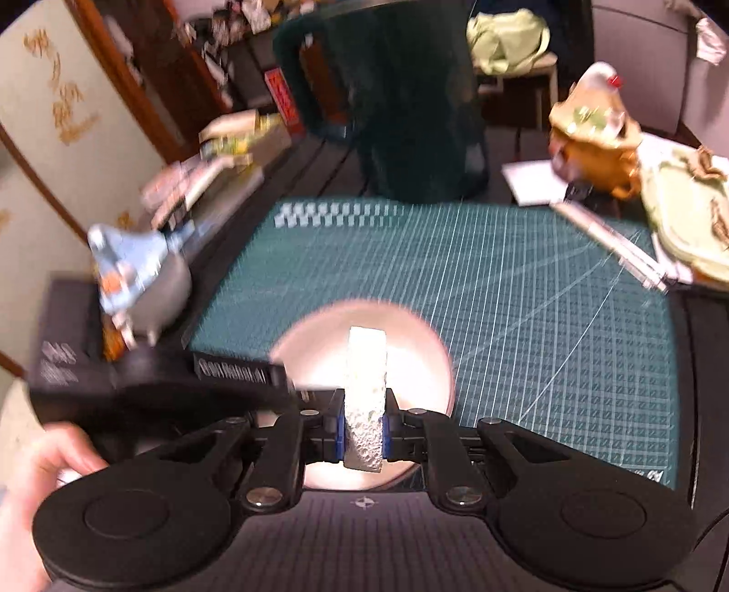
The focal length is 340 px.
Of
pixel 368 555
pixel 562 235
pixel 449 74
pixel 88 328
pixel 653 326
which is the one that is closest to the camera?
pixel 368 555

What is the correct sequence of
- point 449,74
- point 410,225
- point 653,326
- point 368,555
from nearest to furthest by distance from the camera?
point 368,555 → point 653,326 → point 449,74 → point 410,225

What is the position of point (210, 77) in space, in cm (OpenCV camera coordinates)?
(-97.1, -149.9, 154.7)

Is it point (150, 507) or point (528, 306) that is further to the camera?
point (528, 306)

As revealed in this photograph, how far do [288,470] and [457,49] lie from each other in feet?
1.050

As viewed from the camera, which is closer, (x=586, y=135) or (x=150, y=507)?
(x=150, y=507)

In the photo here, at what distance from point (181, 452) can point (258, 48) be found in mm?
2404

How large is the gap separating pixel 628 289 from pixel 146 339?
1.581 feet

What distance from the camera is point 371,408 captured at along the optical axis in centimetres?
10.7

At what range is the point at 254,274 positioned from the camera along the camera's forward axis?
35.2 centimetres

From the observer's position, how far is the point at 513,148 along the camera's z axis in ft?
1.215

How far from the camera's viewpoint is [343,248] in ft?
1.096

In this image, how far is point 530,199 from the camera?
1.003ft

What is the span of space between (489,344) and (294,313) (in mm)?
171

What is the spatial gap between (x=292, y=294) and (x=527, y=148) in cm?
34.5

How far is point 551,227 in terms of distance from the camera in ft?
0.917

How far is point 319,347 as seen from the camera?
8.28 inches

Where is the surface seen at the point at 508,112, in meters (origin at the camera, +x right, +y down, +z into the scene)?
(0.589, -0.855, 1.126)

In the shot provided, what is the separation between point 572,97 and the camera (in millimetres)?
246

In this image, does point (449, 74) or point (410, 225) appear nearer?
point (449, 74)

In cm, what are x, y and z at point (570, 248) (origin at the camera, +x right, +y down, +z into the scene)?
(18.3, -6.3, 26.1)

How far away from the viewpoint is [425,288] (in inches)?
11.03

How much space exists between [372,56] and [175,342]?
1.125 feet
